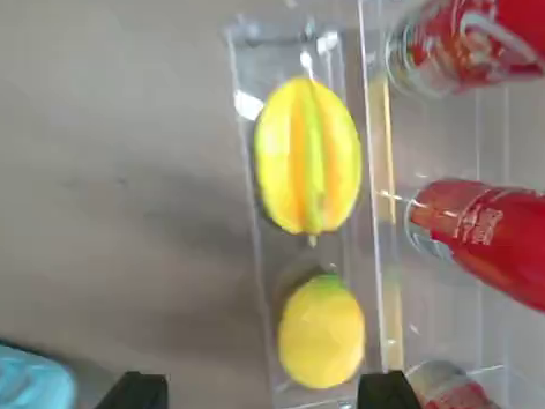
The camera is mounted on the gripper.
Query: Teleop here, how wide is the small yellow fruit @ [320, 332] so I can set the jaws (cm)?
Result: 6.3 cm
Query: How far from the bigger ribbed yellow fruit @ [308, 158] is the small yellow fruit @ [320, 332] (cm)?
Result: 12.1 cm
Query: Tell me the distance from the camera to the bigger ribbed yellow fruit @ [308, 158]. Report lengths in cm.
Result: 27.7 cm
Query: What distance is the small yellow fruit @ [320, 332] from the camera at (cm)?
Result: 31.5 cm
